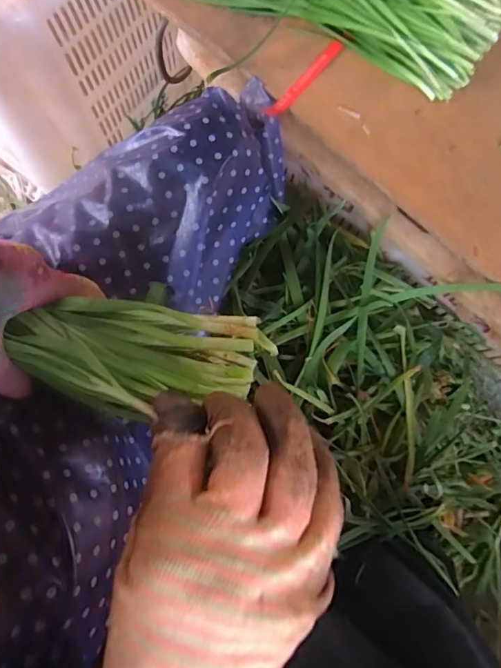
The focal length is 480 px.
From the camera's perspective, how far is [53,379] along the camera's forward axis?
0.282 m

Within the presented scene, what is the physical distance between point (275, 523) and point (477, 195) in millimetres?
344

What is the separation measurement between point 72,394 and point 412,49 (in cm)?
41.0

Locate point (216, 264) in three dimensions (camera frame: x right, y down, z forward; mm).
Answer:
(-31, -64, 398)

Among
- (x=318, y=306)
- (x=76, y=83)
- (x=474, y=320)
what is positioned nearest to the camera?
(x=318, y=306)

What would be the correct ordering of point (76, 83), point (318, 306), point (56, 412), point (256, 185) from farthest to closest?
1. point (76, 83)
2. point (318, 306)
3. point (256, 185)
4. point (56, 412)

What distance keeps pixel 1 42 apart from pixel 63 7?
0.271 feet

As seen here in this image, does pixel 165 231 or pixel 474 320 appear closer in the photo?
pixel 165 231

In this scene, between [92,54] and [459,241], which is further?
[92,54]

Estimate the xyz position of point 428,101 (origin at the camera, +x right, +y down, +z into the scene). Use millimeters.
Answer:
(165, -221, 424)

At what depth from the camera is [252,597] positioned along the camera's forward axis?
19.2cm

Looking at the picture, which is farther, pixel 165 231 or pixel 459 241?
pixel 459 241

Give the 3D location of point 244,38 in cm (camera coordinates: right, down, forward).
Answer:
(-0.6, -28.8, 41.9)

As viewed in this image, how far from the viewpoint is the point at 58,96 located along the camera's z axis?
1.803 feet

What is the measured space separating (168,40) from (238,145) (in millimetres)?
437

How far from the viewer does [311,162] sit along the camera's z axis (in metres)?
0.436

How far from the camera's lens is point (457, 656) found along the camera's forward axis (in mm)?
364

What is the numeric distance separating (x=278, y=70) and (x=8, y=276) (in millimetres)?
317

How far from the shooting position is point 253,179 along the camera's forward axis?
0.380 meters

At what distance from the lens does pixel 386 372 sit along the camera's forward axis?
1.555ft

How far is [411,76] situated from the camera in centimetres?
41.7

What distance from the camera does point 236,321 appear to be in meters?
0.285

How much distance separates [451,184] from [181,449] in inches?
13.34
